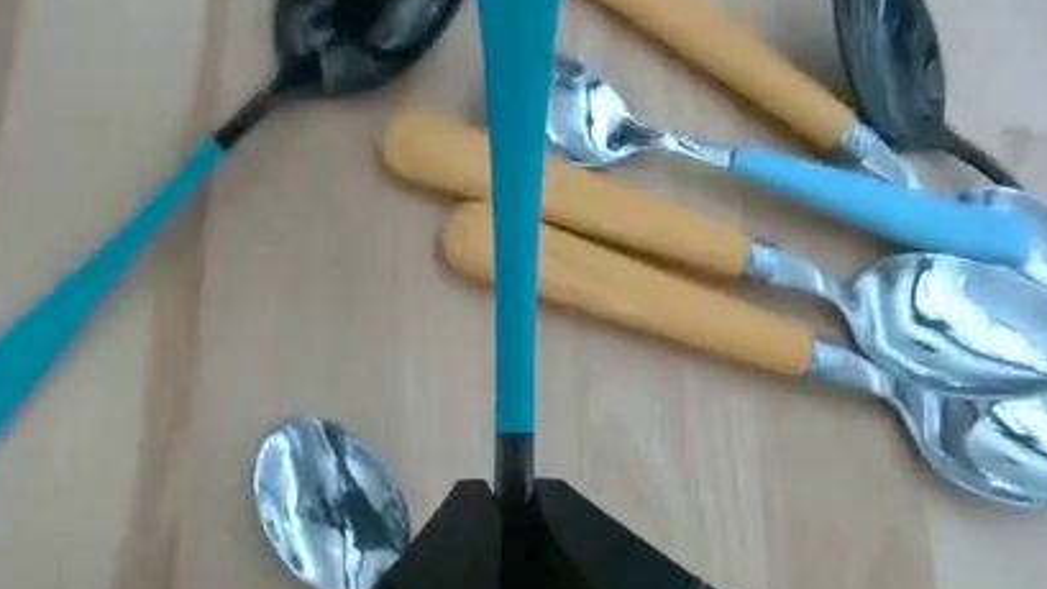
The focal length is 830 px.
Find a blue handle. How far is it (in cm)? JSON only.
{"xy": [920, 221], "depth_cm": 22.2}
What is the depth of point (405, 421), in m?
0.19
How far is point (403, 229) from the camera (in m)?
0.20
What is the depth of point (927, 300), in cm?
20.9
